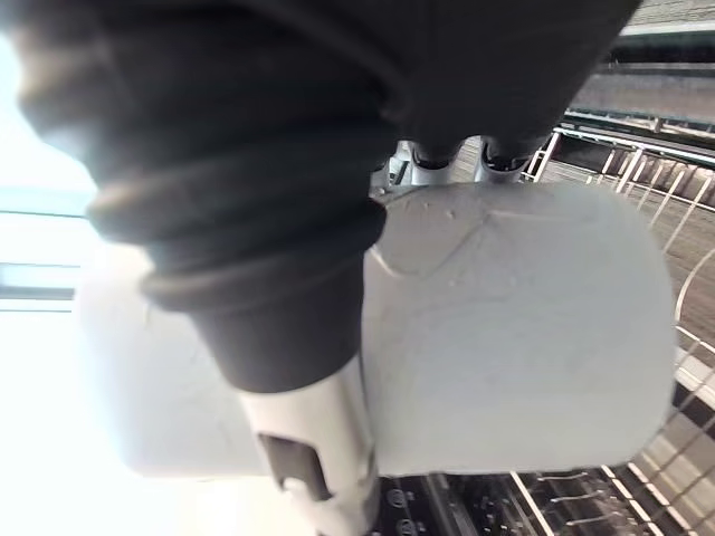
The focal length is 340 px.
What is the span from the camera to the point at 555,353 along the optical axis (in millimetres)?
84

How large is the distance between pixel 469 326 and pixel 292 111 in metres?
0.07

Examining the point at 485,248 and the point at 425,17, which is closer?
the point at 425,17

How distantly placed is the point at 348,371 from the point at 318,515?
0.120ft

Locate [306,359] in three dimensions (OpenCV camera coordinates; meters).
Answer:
(-0.008, 0.015, 0.065)

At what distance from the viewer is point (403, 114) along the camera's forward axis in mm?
62

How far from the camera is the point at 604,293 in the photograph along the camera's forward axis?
0.281 feet

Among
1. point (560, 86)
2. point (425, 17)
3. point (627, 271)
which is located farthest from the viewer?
point (627, 271)

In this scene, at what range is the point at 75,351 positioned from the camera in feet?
0.29

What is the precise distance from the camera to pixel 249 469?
92 mm

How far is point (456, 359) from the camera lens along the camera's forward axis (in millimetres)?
86

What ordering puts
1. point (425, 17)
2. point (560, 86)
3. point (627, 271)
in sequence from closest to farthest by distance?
point (425, 17) < point (560, 86) < point (627, 271)

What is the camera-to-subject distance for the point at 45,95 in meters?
0.04

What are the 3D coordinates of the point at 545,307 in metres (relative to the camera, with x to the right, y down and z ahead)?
(0.050, 0.007, 0.085)

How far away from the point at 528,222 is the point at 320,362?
0.07 metres

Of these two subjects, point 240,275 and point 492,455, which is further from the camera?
point 492,455

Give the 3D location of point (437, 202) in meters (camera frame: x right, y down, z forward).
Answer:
(0.025, -0.022, 0.095)

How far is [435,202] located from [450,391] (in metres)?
0.05

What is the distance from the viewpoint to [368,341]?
0.284ft

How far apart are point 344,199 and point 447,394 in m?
0.06

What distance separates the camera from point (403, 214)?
0.09 meters

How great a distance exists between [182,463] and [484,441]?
0.08 metres

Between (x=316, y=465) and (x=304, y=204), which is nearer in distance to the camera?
(x=304, y=204)
